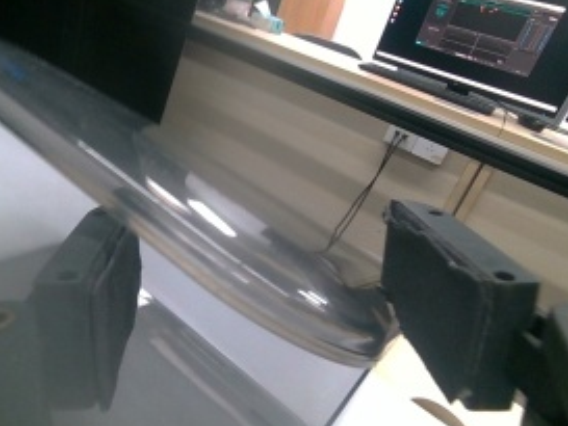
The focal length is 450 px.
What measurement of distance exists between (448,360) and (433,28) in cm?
169.7

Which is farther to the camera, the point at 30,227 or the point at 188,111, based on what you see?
the point at 188,111

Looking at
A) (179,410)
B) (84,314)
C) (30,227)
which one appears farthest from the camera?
(30,227)

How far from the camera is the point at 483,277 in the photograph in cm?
7.4

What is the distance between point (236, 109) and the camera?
157.1 cm

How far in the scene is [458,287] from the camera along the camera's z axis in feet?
0.257

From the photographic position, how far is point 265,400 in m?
0.264

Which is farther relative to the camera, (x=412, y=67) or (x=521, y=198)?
(x=412, y=67)

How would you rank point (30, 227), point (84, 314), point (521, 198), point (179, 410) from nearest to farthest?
point (84, 314) → point (179, 410) → point (30, 227) → point (521, 198)

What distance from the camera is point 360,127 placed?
1396 mm

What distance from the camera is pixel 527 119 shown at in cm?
146.8

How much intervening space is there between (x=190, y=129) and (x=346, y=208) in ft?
2.154

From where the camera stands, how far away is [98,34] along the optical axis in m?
1.322

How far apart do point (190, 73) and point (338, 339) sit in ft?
5.465

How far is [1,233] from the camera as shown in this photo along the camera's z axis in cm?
27.5

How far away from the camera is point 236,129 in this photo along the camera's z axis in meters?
1.594

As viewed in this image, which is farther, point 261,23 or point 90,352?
point 261,23

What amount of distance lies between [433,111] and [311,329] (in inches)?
50.95

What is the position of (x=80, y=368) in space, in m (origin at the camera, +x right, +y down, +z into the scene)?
(-0.031, 0.024, 0.065)

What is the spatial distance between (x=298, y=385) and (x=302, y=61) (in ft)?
3.972

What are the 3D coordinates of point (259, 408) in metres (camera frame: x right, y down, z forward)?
(-0.015, 0.110, 0.258)

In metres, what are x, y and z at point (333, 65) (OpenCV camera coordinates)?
(0.142, -0.432, 1.342)

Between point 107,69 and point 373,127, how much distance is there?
836mm
